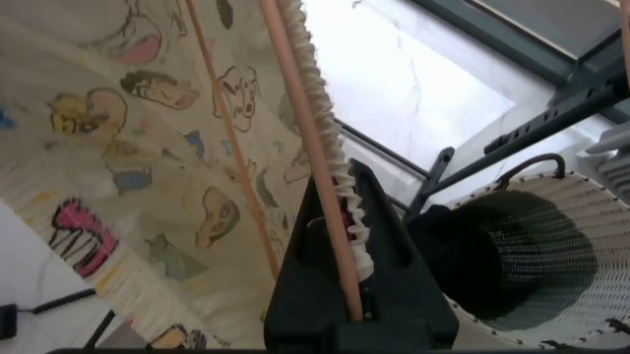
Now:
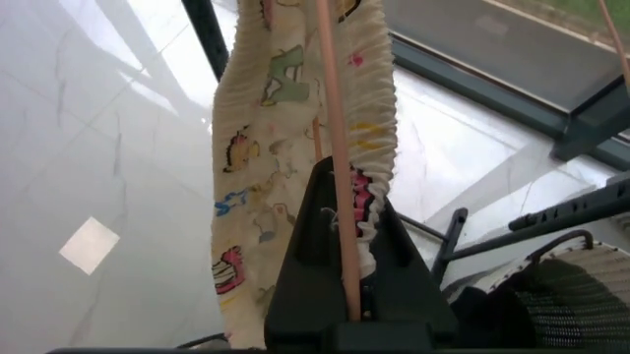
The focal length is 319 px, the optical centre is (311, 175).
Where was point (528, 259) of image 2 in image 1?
[497, 181]
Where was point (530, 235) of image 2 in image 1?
[503, 155]
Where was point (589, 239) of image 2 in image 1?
[561, 166]
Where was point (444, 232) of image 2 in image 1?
[428, 170]
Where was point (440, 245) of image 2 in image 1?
[422, 182]
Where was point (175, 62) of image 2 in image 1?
out of view
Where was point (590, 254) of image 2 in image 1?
[561, 185]
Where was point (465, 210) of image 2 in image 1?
[451, 150]
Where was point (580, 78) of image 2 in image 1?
[594, 17]
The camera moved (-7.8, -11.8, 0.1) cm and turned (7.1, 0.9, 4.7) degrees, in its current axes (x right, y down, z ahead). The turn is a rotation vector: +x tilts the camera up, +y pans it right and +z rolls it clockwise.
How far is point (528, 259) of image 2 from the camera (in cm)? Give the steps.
Same point in image 1: (497, 181)
Lens distortion: small
Corrected for the turn = (497, 181) rotated by (-7.1, -0.9, -4.7) degrees = (493, 205)
Shift in y = 205 - 259 = -54 px
Pixels from centre = 205 - 175 = 30 px
Depth = (focal length * move down - pixels from centre * move ahead) / shift = (319 * (-11.8) - 30 * 0.1) / (-54) = (-3764.2 - 3) / (-54) = -3767.2 / (-54) = 69.8 cm
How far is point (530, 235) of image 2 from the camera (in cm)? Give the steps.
Same point in image 1: (503, 155)
Lens distortion: small
Corrected for the turn = (503, 155) rotated by (-7.1, -0.9, -4.7) degrees = (495, 179)
Shift in y = 179 - 235 = -56 px
Pixels from centre = 179 - 175 = 4 px
Depth = (focal length * move down - pixels from centre * move ahead) / shift = (319 * (-11.8) - 4 * 0.1) / (-56) = (-3764.2 - 0.4) / (-56) = -3764.6 / (-56) = 67.2 cm
